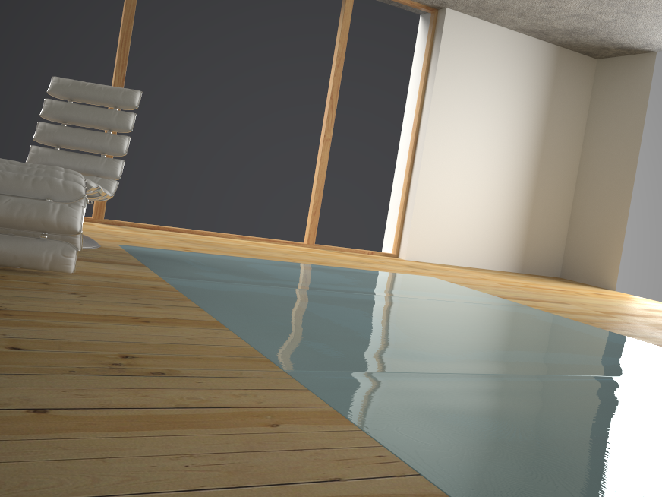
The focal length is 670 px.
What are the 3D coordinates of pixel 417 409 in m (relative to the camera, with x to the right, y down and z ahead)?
(0.22, 0.42, 1.76)

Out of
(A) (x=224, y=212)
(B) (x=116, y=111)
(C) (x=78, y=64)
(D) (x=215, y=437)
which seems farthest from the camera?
(A) (x=224, y=212)

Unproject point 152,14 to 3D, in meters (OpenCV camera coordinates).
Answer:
(-1.41, -1.85, 5.24)

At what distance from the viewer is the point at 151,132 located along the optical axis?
5372 mm

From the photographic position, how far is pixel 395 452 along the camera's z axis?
4.72 ft

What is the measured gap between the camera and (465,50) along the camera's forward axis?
650 centimetres

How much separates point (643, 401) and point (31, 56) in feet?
15.1

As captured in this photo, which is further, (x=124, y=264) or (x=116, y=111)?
(x=116, y=111)

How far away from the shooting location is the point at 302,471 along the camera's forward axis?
1269 mm

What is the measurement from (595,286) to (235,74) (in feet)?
14.0

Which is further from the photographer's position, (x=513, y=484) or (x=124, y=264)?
(x=124, y=264)

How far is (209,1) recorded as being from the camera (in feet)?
17.8

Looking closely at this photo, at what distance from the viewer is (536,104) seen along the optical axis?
7024 mm

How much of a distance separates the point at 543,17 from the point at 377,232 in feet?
8.32

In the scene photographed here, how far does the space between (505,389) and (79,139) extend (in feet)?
9.94

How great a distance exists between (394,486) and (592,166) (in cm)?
673

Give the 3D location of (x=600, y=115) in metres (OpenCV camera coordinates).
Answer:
(2.92, -1.45, 7.25)

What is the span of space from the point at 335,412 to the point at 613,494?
2.05 feet

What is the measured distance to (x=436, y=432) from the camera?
161cm

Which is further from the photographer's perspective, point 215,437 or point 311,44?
point 311,44

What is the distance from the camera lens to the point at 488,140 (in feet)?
22.3

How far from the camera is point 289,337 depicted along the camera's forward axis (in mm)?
2365

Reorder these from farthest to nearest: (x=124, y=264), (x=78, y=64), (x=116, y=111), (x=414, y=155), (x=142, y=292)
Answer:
(x=414, y=155)
(x=78, y=64)
(x=116, y=111)
(x=124, y=264)
(x=142, y=292)
